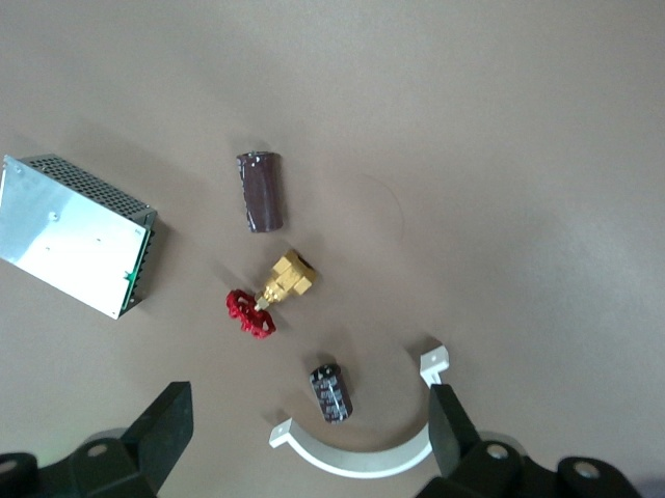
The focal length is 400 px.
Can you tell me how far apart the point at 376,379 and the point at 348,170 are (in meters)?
0.199

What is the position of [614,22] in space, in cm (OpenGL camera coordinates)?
(18.4, 15.3, -26.4)

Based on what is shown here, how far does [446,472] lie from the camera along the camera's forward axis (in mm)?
126

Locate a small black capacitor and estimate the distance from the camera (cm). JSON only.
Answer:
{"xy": [331, 392], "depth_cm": 36.4}

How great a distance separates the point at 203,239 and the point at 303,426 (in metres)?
0.220

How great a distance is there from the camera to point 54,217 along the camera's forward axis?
33.6 centimetres

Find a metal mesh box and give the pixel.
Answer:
(74, 238)

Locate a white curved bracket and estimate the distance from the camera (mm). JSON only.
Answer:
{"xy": [358, 457], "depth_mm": 414}

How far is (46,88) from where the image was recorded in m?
0.338

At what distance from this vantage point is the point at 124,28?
31.2cm

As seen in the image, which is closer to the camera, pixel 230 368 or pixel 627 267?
pixel 627 267

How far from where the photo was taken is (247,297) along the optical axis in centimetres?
36.2

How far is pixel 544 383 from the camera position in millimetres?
360

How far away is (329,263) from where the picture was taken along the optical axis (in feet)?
1.156

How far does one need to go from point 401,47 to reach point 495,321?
0.767 ft

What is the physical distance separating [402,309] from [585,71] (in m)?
0.225

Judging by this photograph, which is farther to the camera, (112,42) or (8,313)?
(8,313)

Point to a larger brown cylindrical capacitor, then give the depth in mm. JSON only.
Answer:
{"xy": [262, 190], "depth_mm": 313}

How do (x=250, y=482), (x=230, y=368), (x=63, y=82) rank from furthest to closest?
(x=250, y=482), (x=230, y=368), (x=63, y=82)

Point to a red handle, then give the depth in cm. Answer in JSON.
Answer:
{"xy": [249, 313], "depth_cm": 34.0}

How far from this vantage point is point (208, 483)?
0.469 metres

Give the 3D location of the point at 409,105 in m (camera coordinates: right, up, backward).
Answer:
(0.055, 0.111, -0.300)
